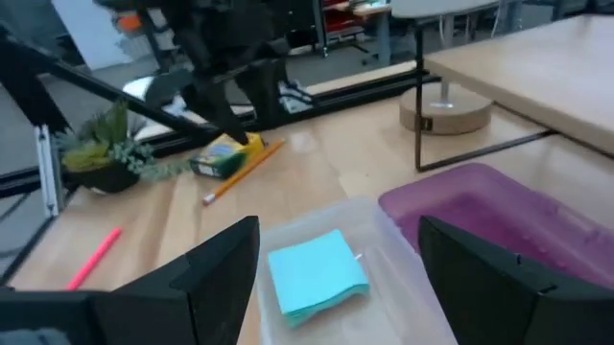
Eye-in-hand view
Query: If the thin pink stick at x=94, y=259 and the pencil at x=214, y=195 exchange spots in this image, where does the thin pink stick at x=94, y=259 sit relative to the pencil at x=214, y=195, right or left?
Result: right
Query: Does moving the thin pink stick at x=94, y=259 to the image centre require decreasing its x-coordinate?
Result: no
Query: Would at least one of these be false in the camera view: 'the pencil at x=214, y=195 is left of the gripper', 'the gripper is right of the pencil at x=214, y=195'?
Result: no
